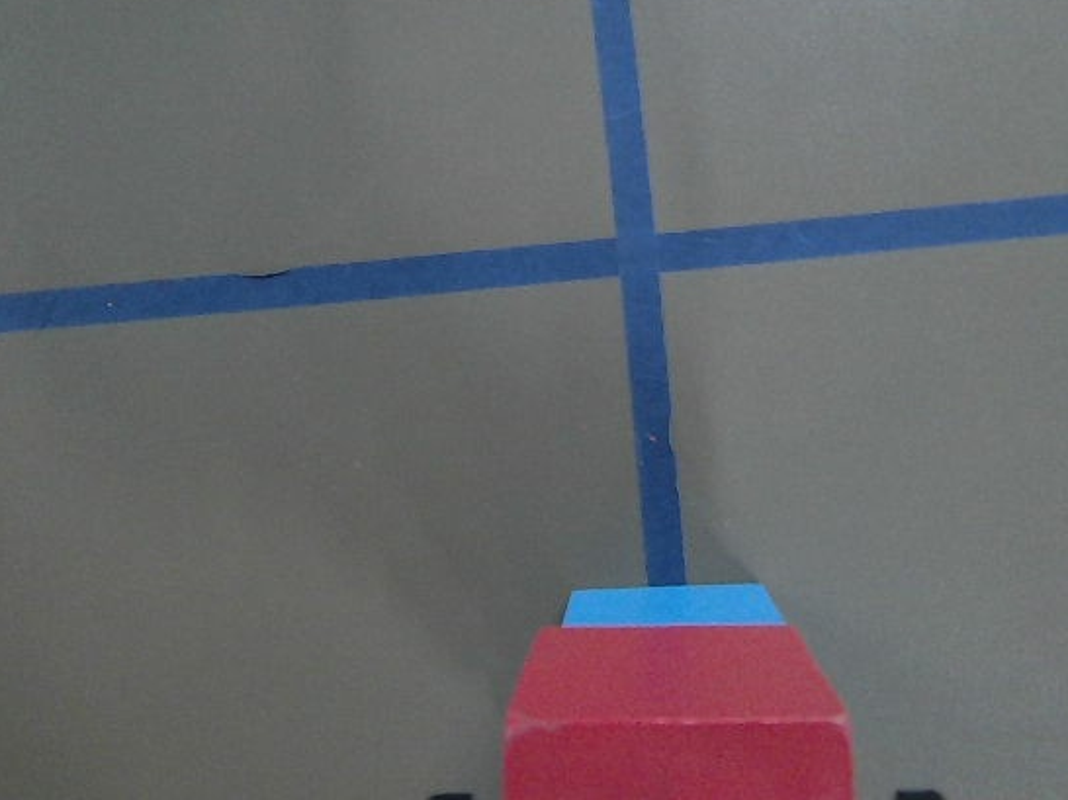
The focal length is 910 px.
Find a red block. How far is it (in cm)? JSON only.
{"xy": [624, 712], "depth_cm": 14.3}
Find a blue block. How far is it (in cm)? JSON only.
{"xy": [667, 605], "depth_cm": 21.7}
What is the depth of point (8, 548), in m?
0.24
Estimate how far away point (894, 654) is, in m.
0.23
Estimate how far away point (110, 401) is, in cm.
23.7
